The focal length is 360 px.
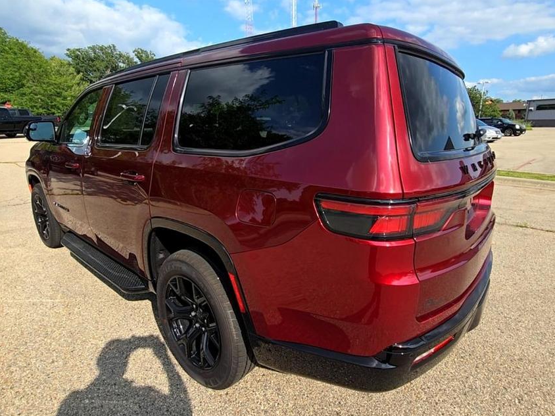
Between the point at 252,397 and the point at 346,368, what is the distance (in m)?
0.80

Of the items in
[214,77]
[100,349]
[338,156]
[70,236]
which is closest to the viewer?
[338,156]

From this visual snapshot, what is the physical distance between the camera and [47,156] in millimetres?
3756

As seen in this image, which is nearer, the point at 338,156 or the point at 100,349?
the point at 338,156

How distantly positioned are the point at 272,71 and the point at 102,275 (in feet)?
6.79

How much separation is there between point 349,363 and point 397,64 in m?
1.30

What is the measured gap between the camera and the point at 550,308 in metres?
3.01

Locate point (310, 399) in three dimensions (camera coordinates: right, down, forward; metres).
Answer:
(0.19, 1.11, 2.07)

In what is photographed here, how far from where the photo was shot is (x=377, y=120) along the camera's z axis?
4.62 feet

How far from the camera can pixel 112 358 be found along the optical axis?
7.92 ft

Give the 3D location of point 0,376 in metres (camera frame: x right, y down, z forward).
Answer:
(-1.73, 1.05, 2.25)

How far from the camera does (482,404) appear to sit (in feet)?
6.60

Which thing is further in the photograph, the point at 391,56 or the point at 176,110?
the point at 176,110

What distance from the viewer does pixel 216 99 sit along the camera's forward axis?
2.00 meters

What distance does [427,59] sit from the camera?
5.79ft

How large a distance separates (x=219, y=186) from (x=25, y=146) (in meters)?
19.0

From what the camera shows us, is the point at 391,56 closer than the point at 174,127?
Yes

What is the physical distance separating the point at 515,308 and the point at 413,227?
2.30 meters

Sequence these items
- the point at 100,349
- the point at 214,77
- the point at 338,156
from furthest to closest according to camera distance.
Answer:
1. the point at 100,349
2. the point at 214,77
3. the point at 338,156

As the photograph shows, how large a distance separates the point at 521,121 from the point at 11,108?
7262 centimetres

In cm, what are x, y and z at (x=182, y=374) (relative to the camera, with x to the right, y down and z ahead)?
(-60, 106, 227)

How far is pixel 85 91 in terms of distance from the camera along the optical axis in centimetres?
340

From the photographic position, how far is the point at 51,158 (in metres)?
3.64
